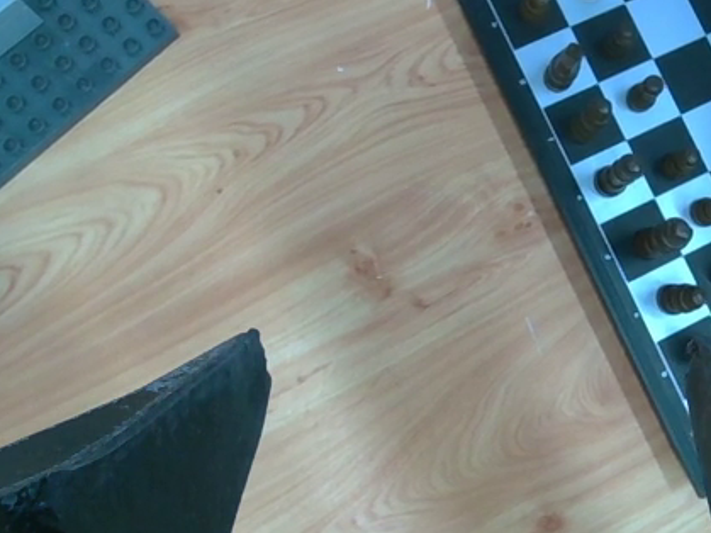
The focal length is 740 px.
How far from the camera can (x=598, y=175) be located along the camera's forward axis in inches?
15.04

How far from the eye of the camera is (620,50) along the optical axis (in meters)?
0.38

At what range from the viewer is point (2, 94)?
0.42m

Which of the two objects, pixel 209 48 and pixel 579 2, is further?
pixel 209 48

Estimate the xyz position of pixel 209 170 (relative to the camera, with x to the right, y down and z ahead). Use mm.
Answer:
(-77, -53, 422)

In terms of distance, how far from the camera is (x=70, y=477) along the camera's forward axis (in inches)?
3.30

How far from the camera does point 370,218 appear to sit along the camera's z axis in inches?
16.30

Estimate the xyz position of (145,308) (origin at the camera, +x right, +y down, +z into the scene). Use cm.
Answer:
(-11.0, 2.2, 41.7)

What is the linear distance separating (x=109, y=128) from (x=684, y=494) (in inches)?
14.90

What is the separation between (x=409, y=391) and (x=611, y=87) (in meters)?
0.20

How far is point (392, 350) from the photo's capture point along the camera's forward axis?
407 millimetres

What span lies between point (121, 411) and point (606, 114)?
0.30 metres

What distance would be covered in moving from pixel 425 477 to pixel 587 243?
0.16 metres

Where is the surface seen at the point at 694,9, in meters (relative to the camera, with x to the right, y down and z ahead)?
(0.193, -0.147, 0.391)

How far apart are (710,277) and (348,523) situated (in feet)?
0.78

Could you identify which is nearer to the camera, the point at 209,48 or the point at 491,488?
the point at 491,488

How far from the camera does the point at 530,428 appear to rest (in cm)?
39.9

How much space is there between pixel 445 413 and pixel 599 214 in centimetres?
13.8

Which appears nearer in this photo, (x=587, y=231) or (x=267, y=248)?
(x=587, y=231)

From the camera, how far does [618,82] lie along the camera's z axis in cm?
39.1

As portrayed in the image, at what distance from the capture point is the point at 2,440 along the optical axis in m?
0.42
